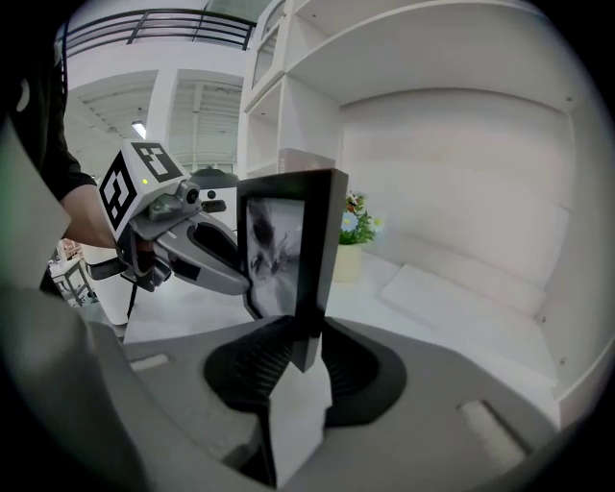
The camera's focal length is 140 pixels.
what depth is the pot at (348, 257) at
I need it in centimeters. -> 27.9 centimeters
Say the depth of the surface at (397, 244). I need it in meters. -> 0.386 meters
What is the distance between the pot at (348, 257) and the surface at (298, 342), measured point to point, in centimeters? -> 20.0 centimeters
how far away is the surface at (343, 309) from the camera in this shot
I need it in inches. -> 8.8 inches
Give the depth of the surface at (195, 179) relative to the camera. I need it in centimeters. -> 69.2 centimeters
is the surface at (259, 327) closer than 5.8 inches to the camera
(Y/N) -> Y
